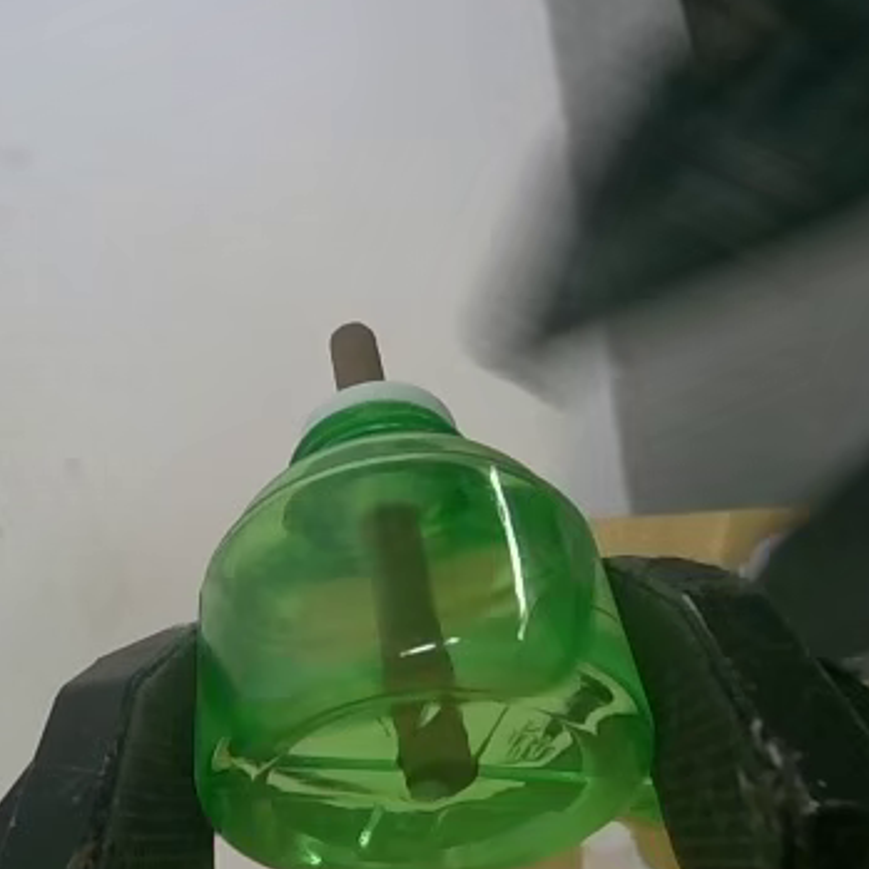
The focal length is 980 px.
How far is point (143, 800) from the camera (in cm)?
7.6
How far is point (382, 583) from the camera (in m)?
0.091
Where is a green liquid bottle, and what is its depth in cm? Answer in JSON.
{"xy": [422, 703], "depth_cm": 8.5}
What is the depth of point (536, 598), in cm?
9.0
